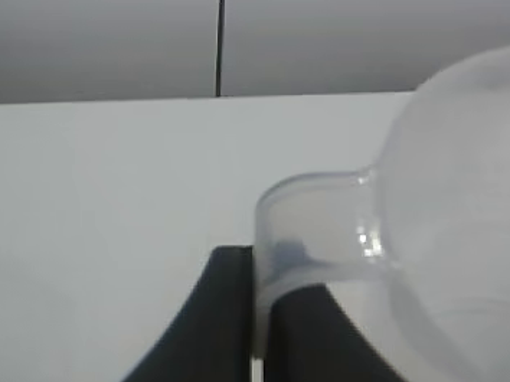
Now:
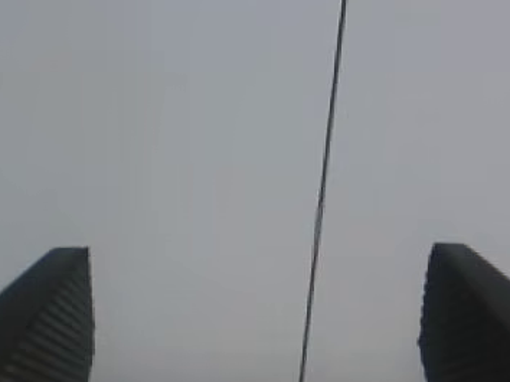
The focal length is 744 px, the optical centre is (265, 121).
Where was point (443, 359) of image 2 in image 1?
on the gripper
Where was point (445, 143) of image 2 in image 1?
out of view
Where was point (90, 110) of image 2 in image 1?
out of view
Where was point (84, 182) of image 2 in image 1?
out of view
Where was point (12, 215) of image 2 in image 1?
out of view
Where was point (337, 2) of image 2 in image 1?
out of view
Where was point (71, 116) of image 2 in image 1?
out of view
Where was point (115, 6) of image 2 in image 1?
out of view
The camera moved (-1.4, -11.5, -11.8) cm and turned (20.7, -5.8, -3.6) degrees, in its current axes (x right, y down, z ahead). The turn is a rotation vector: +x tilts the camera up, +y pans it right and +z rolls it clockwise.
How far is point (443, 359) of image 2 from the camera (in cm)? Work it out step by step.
Same point in image 1: it moves with the camera, so can't triangulate
Depth ≈ 11.3 cm
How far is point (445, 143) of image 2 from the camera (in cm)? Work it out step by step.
Same point in image 1: out of view, so can't triangulate
Depth ≈ 54.4 cm
